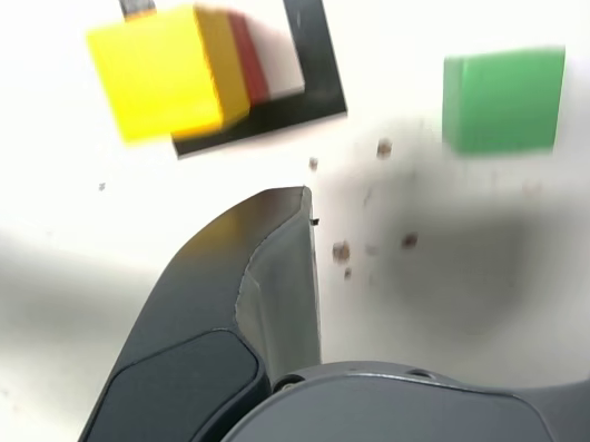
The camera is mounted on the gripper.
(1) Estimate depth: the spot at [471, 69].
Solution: 6.9 inches
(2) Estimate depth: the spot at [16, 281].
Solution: 11.6 inches
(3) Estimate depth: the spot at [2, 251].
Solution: 11.3 inches
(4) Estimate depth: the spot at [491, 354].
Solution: 10.7 inches
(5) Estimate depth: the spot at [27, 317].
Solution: 12.1 inches
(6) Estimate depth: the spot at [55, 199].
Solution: 10.5 inches
